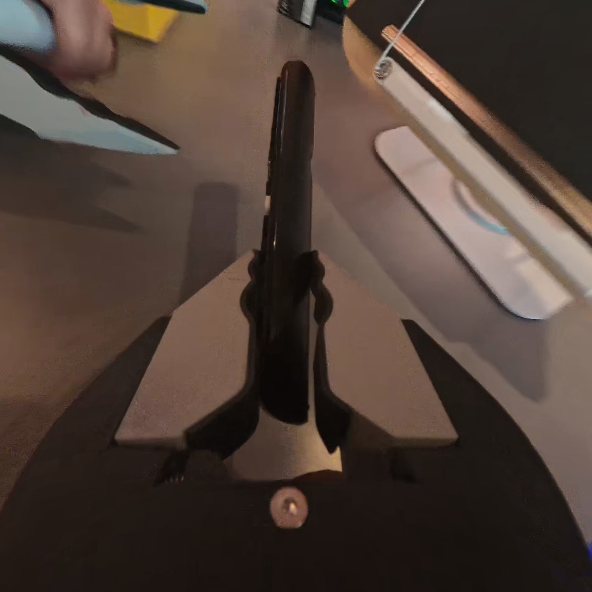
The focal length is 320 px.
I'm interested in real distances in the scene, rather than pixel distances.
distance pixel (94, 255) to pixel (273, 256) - 15.1 centimetres
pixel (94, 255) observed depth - 21.0 centimetres
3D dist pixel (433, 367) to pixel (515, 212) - 15.3 centimetres
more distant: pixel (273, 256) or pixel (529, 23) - pixel (529, 23)
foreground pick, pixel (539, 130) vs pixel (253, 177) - pixel (539, 130)
